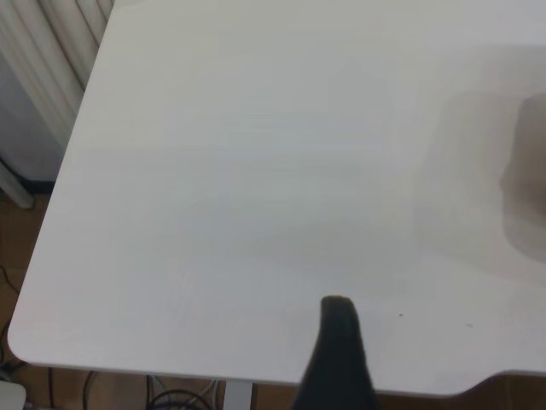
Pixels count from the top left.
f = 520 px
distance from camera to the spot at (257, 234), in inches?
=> 20.3 inches
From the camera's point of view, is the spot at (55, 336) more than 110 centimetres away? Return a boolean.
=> False
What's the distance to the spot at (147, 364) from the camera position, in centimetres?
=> 46.4 centimetres
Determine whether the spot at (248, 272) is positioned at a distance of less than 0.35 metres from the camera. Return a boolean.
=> False
